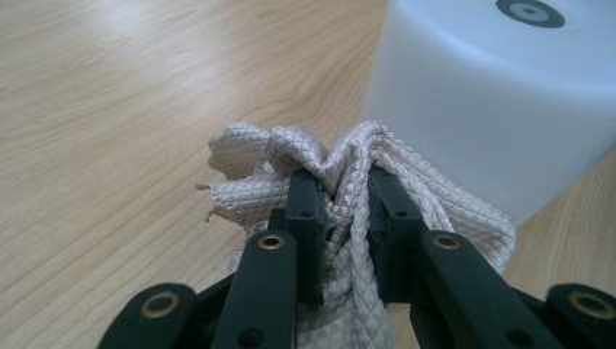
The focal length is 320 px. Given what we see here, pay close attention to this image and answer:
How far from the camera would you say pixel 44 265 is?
0.503ft

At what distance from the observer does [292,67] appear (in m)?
0.265

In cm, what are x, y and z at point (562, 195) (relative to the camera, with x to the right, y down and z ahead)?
(16.7, 1.4, 20.3)

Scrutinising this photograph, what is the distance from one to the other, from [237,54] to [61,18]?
0.170 meters

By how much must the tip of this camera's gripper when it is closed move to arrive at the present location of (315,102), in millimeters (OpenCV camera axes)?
(-4, -61, 128)

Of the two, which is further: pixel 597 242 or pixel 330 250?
pixel 597 242

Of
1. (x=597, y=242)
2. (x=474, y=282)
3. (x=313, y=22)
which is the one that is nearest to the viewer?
(x=474, y=282)

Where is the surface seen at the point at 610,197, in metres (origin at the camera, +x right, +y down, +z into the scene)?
(0.201, 0.015, 0.206)

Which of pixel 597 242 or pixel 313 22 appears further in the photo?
pixel 313 22

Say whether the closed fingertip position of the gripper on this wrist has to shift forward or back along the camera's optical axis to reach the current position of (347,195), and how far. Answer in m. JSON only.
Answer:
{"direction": "back", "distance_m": 0.022}

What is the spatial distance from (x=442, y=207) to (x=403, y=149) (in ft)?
0.068

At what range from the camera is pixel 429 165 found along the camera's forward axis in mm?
95

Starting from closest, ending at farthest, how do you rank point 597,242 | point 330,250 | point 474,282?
1. point 474,282
2. point 330,250
3. point 597,242

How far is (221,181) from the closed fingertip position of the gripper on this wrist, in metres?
0.100

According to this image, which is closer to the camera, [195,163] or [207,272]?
[207,272]

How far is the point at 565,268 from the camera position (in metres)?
0.173

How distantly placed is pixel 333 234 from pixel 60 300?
14.0 centimetres

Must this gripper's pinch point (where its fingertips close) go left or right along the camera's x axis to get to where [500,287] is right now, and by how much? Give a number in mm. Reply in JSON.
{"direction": "right", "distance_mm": 24}

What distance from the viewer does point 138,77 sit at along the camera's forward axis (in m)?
0.243

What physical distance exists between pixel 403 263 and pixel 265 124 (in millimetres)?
167

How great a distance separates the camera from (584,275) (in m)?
0.171

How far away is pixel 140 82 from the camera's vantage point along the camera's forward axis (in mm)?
241

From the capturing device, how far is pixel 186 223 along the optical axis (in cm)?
17.3

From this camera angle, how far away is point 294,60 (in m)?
0.271

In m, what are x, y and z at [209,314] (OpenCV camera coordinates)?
(-0.020, 0.030, 0.066)

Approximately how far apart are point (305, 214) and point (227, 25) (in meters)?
0.278

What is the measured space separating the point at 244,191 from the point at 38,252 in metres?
0.131
